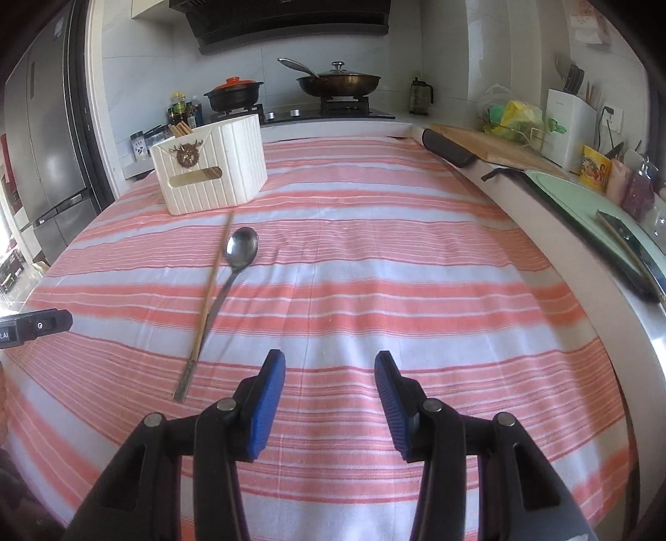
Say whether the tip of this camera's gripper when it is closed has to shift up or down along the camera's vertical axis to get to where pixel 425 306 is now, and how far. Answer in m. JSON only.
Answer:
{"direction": "up", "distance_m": 0.021}

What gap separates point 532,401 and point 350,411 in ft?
0.414

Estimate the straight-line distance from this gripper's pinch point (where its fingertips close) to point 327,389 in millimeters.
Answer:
31

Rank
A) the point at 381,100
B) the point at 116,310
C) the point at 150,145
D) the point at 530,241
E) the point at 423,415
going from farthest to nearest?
1. the point at 381,100
2. the point at 150,145
3. the point at 530,241
4. the point at 116,310
5. the point at 423,415

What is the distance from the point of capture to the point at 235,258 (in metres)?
0.238

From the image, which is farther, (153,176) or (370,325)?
(153,176)

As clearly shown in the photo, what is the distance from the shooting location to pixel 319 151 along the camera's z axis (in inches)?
21.27

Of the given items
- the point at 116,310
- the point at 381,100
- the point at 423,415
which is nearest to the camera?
the point at 423,415

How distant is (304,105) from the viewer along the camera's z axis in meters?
1.027

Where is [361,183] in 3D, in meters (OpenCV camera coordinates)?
(0.051, -0.161, 0.369)

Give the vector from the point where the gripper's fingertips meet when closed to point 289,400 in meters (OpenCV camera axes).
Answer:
(-0.025, 0.032, 0.014)

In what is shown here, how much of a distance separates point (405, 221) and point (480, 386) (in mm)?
207

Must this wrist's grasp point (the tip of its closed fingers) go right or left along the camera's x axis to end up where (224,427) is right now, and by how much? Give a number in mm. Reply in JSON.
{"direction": "left", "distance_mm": 32}

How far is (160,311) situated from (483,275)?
0.306 m

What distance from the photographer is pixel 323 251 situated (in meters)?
0.249

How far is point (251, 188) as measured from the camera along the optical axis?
346 mm

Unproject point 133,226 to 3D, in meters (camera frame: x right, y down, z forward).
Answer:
(-0.343, -0.108, 0.344)

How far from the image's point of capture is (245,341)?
177 millimetres

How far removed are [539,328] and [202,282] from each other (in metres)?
0.310

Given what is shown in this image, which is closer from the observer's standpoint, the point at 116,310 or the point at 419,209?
the point at 116,310

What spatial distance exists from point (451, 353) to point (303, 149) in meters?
0.582

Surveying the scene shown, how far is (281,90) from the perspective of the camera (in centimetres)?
96.7

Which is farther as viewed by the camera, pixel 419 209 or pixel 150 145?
pixel 150 145

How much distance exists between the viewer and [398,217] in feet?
0.957

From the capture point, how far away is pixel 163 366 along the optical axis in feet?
0.525

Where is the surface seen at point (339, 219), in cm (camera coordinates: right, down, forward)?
(1.3, -8.1, 29.5)

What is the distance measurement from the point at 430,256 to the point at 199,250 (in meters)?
0.252
